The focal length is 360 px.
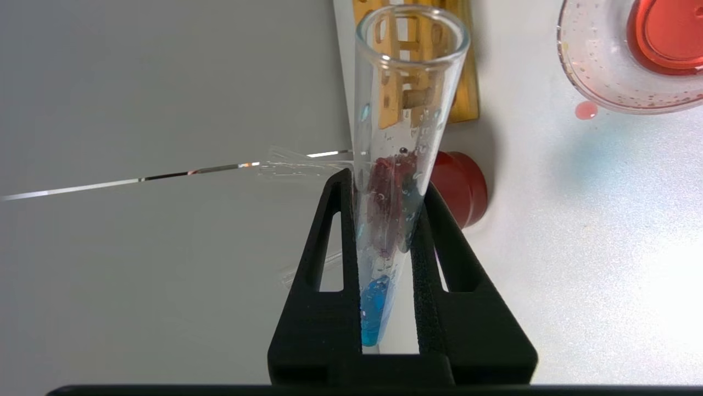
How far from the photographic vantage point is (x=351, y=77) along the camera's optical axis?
0.46m

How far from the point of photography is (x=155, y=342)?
39.2 centimetres

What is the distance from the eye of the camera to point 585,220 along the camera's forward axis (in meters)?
0.23

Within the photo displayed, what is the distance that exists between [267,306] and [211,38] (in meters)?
0.33

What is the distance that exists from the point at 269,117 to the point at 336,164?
10.8 cm

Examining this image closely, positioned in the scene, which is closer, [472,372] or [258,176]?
[472,372]

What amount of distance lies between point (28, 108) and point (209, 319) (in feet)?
0.92

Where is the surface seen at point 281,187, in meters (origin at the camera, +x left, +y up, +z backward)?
(0.084, 0.010, -0.451)

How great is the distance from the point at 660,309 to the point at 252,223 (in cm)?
38.1

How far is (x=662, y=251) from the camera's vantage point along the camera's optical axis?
0.20 m

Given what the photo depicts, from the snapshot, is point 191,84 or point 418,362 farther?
point 191,84

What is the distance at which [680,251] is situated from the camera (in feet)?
0.64

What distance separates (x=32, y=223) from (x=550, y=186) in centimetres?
46.1

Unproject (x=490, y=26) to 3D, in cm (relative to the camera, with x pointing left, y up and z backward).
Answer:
(-10.9, 12.9, -26.9)

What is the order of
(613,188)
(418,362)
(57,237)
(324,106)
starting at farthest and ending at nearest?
(324,106), (57,237), (613,188), (418,362)

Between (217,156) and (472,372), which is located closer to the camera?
(472,372)

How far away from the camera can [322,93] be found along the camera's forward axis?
0.47 metres

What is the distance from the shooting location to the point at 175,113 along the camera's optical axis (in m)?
0.39

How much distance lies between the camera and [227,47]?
16.08 inches

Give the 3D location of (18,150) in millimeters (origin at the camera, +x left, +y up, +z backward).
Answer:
(310, 42, -331)

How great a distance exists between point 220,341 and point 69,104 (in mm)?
301

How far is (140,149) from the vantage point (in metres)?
0.38

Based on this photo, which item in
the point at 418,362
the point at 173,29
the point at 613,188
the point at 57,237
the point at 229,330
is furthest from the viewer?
the point at 229,330
